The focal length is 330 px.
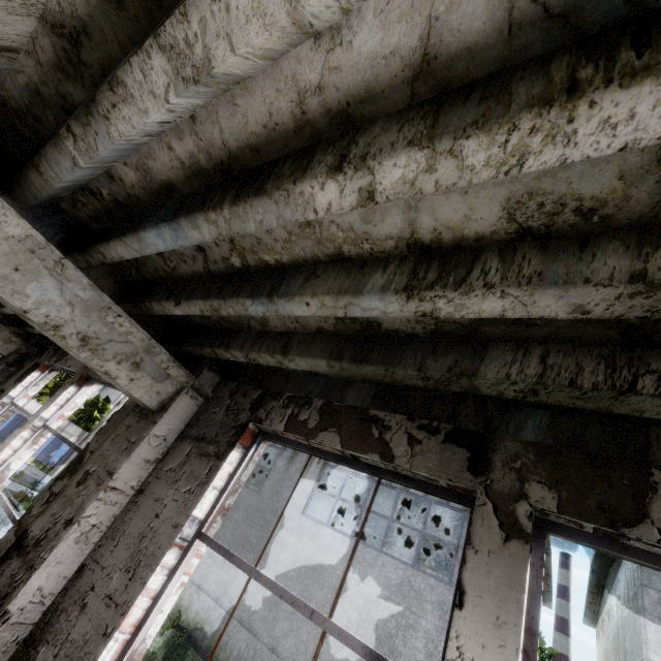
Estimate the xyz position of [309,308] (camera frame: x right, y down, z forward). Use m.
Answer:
(-0.11, -0.12, 1.71)

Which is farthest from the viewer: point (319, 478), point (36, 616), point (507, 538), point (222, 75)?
point (319, 478)

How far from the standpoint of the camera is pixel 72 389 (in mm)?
4809

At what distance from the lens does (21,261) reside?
213 cm

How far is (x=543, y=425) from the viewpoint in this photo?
172 centimetres

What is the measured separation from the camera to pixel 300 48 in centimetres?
101

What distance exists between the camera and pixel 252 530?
1297 cm

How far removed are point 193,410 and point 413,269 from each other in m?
2.57

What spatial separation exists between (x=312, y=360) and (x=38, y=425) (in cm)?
467

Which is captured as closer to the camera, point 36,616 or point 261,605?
point 36,616

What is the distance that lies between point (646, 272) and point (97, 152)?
7.07 ft

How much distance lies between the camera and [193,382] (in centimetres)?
302

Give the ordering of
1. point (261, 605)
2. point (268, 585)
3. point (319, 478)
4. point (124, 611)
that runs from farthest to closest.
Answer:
point (319, 478)
point (261, 605)
point (124, 611)
point (268, 585)

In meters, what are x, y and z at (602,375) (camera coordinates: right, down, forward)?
(1.05, 0.17, 1.27)

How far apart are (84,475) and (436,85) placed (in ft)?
11.5

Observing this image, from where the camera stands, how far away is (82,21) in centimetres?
126

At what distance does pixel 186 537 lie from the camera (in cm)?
227

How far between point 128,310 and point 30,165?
134 centimetres

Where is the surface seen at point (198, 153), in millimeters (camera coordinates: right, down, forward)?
(-593, -798, 1489)

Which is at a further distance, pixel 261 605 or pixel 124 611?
pixel 261 605

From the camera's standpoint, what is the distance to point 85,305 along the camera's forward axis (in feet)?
7.88

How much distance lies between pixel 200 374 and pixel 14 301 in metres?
1.41
